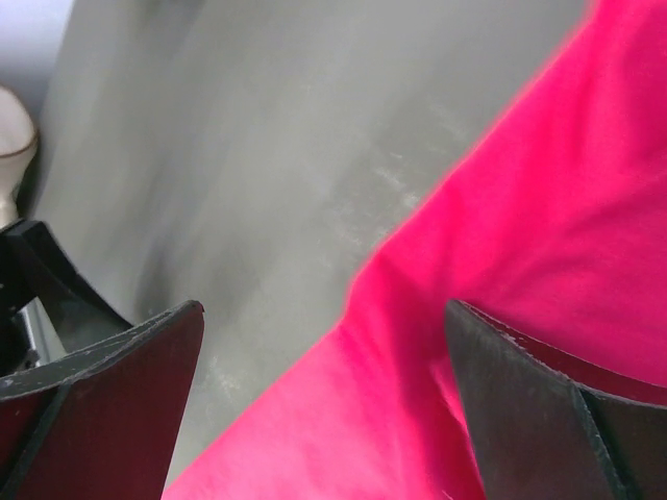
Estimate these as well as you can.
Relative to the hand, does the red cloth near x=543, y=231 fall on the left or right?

Right.

